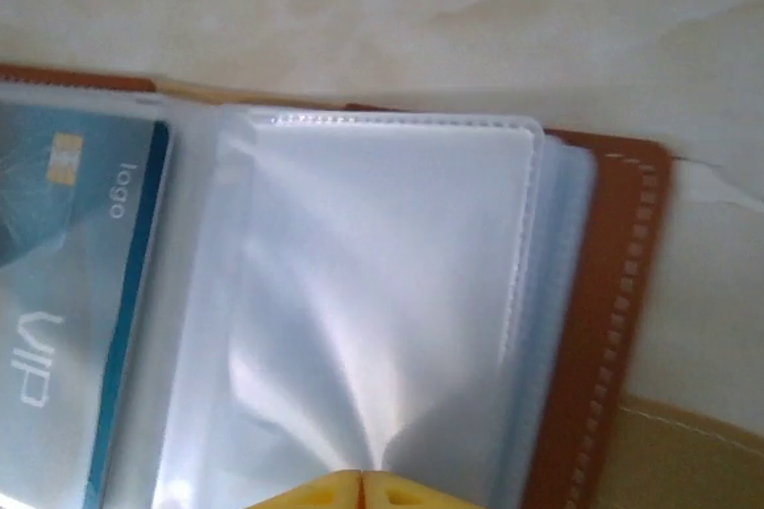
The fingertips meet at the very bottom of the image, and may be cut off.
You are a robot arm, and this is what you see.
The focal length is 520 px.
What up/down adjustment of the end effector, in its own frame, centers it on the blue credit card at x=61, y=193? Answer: Up: 4.5 cm.
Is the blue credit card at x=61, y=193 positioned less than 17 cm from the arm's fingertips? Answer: Yes.
